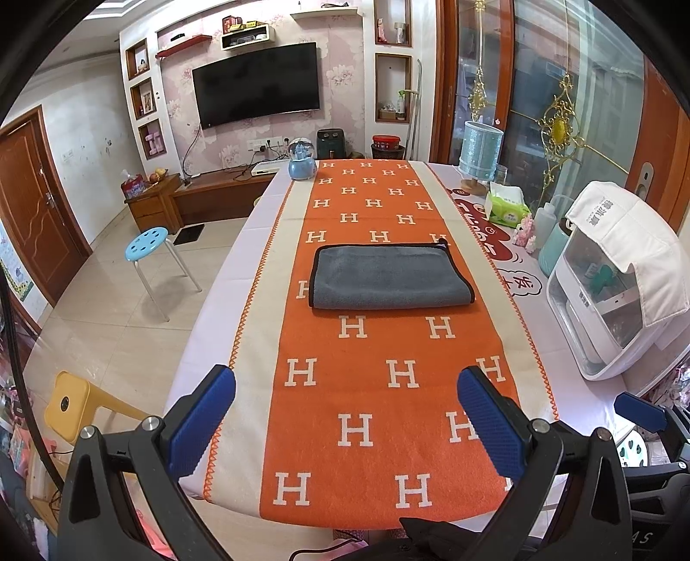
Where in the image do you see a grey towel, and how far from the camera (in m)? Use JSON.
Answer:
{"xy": [390, 276], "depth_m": 0.505}

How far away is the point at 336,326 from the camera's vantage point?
1.449ft

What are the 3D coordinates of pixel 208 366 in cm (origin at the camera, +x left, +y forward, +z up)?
(22.4, 38.7, -12.3)

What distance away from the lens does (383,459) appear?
0.947ft

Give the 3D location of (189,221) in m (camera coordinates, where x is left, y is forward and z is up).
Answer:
(1.500, 2.217, 0.694)

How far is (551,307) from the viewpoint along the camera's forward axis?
44.7 centimetres

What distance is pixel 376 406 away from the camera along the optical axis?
13.46 inches

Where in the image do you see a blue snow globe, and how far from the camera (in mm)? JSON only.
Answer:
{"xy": [302, 160], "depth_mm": 850}

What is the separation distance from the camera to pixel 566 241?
0.433 metres

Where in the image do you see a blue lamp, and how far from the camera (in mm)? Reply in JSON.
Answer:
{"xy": [479, 151], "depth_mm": 695}

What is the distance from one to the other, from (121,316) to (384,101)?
2.707 meters

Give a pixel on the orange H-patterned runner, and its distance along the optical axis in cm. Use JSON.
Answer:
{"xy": [345, 432], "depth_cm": 31.8}

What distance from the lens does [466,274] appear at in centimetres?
52.6

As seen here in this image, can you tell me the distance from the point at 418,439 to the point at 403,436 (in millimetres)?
21

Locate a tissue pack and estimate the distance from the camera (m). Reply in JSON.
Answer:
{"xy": [507, 207], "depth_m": 0.637}

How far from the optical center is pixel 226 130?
1.955m

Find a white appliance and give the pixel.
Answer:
[604,294]

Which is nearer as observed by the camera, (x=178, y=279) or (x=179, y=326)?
(x=179, y=326)

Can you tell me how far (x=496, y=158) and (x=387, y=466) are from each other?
0.914m

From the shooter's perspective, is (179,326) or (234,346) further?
(179,326)

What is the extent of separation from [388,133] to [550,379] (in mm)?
2190

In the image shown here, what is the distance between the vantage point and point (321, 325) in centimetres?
44.4

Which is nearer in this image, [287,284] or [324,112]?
[287,284]
